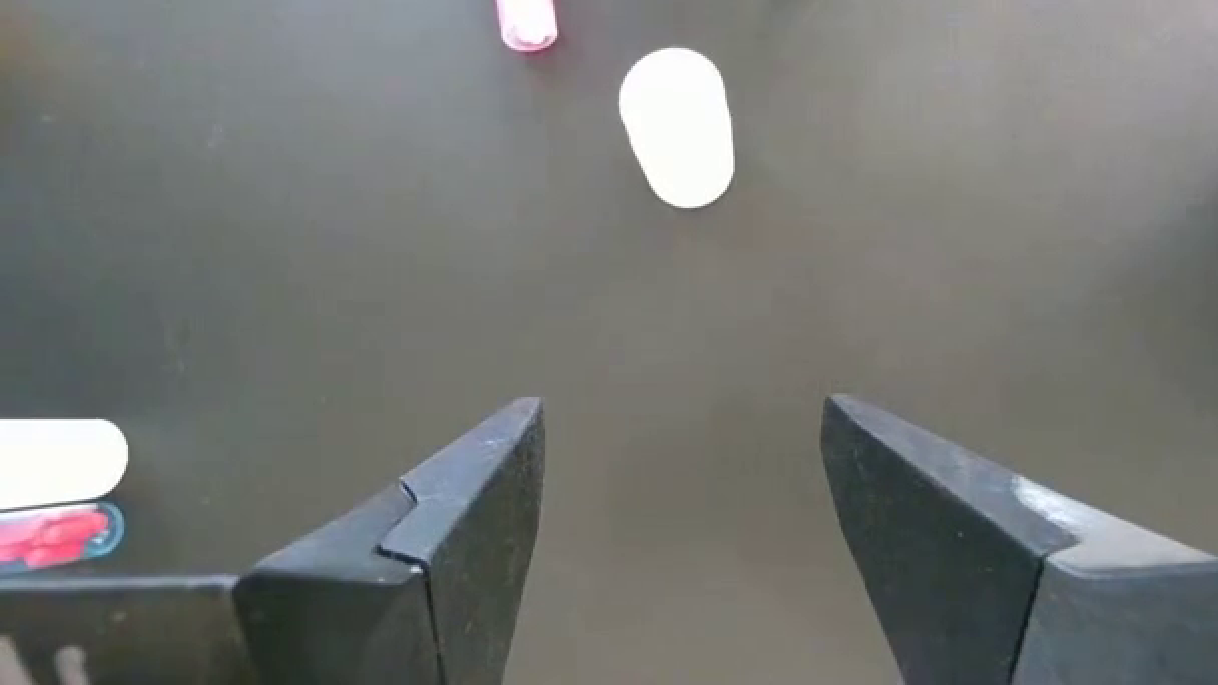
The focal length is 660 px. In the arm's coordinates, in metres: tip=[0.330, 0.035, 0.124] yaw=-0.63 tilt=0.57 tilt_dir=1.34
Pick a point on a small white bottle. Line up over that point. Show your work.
Small white bottle: at (678, 129)
Where the gripper would land: (755, 433)
Gap right in the picture ≈ -0.017 m
Gap up in the picture ≈ 0.089 m
Picture right, in the arm's axes = (cos(yaw), sin(yaw)) = (cos(-0.63), sin(-0.63)) = (0.808, -0.589)
Picture up, in the arm's axes = (-sin(yaw), cos(yaw)) = (0.589, 0.808)
Move = gap right · picture right + gap up · picture up = -0.017 · (0.808, -0.589) + 0.089 · (0.589, 0.808) = (0.039, 0.082) m
Goal = tip + move = (0.330, 0.035) + (0.039, 0.082) = (0.369, 0.117) m
Length of the move = √(0.039² + 0.082²) = 0.091 m
Lined up before moving (within 0.02 m)? 0.091 ≥ 0.02, so no
